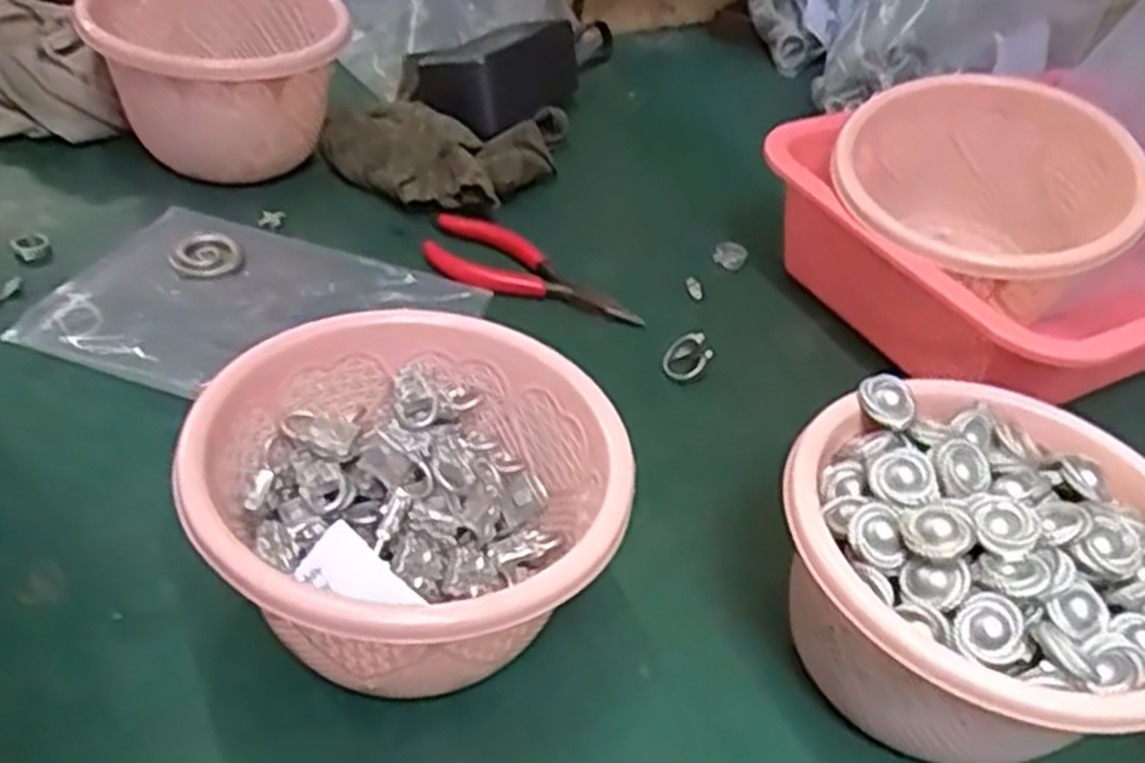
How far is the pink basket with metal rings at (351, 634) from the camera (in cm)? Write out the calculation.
Edges: (172, 496), (634, 496)
Actual size across the view: about 17.1 cm
Size in the image = 634 - 172 = 462 px
Focal length: about 950 px
Distance from the camera = focal length * actual size / size in the image = 950 * 17.1 / 462 = 35.2 cm
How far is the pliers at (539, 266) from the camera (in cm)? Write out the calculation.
Edges: (422, 250), (642, 319)
Actual size across the view: about 13.3 cm
Size in the image = sqrt((642 - 422)^2 + (319 - 250)^2) = 231 px
Distance from the camera = focal length * actual size / size in the image = 950 * 13.3 / 231 = 54.7 cm
